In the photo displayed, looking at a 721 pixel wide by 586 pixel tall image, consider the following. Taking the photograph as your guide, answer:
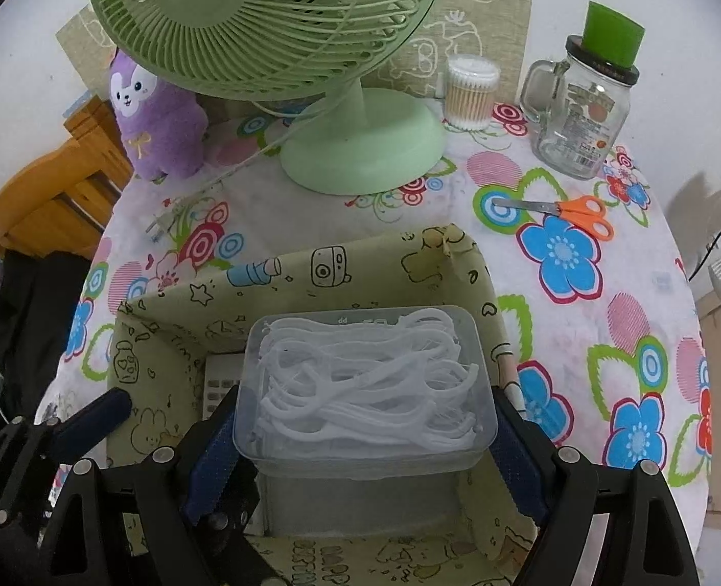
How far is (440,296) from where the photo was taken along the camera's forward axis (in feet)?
0.534

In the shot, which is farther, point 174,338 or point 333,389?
point 174,338

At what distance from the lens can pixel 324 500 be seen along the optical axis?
0.164 m

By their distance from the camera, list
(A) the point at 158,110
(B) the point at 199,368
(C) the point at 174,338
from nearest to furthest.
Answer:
(C) the point at 174,338 → (B) the point at 199,368 → (A) the point at 158,110

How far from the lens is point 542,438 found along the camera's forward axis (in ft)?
0.241

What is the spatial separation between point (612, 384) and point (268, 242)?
0.311 m

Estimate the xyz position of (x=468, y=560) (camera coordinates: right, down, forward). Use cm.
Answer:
(4.9, 12.1, 9.7)

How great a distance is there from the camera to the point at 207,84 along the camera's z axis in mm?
152

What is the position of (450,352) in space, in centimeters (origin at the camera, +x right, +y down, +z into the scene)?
(3.1, 2.1, 10.6)

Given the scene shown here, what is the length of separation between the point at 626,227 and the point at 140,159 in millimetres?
557

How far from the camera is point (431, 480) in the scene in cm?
16.3

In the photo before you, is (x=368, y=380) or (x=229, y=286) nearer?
(x=368, y=380)

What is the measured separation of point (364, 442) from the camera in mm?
94

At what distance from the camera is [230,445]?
0.087 metres

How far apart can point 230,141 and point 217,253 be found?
18.0 centimetres

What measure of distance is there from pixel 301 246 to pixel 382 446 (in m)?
0.198

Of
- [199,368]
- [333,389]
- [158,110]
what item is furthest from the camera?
[158,110]

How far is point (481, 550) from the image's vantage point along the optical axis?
10.5 cm

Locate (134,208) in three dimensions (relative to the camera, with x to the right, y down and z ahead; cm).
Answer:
(-30.3, -11.6, 33.1)

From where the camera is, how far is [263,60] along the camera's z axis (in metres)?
0.131

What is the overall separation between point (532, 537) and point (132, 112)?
18.42 inches

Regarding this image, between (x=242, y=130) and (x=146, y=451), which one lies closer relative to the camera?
(x=146, y=451)

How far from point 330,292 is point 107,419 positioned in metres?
0.133
